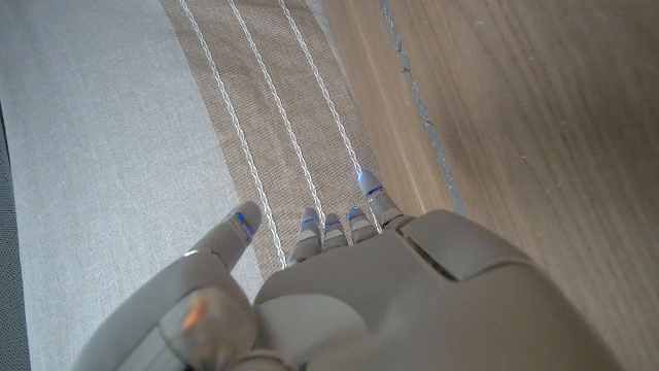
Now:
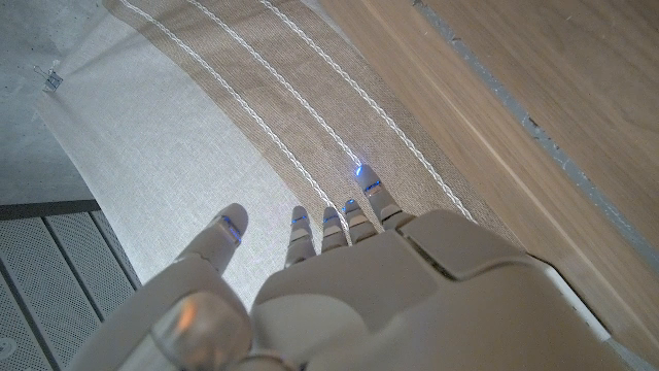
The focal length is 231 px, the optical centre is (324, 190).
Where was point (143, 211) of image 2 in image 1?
[58, 147]
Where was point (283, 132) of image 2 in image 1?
[251, 131]
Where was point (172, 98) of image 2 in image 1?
[145, 43]
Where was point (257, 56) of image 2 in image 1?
[253, 45]
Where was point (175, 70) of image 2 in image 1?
[161, 17]
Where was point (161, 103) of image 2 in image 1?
[130, 42]
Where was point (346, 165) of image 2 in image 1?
[301, 191]
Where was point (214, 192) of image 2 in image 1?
[152, 160]
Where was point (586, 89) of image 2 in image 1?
[524, 227]
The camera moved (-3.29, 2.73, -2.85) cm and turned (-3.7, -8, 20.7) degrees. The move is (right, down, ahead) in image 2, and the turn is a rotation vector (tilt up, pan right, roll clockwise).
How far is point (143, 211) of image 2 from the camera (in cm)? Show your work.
In image 1: (58, 147)
Lens distortion: small
With the camera's turn undone = (58, 147) rotated by (3.7, 8, -20.7) degrees = (122, 218)
Disparity in x = 122 - 143 = -21 px
Pixels from centre = 122 - 324 = -202 px
Depth = (focal length * move right - pixels from centre * move ahead) / disparity = (231 * (-3.29) - (-202) * (-2.85)) / (-21) = (-759.99 - 575.7) / (-21) = -1335.69 / (-21) = 63.6 cm
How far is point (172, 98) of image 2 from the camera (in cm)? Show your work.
In image 1: (145, 43)
Lens distortion: small, but non-square pixels can throw off triangulation
Depth: about 64.2 cm
